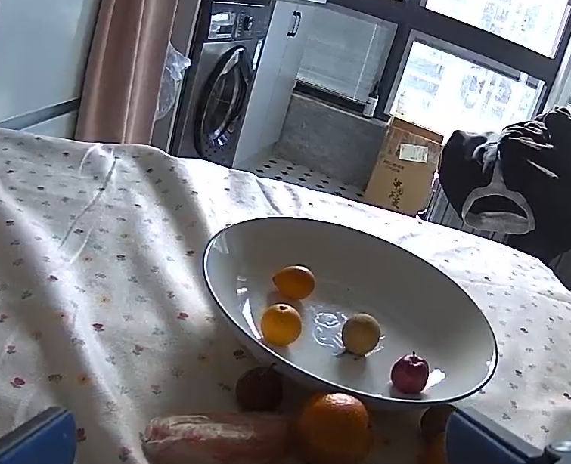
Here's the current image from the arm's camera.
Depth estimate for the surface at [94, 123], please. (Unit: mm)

1257 millimeters

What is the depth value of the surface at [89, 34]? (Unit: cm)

114.5 centimeters

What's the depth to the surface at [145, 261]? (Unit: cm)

39.4 centimeters

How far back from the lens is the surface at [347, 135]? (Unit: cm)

281.7 centimeters

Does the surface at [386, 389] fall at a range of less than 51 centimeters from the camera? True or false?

true

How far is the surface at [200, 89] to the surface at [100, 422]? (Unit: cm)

162.7 centimeters

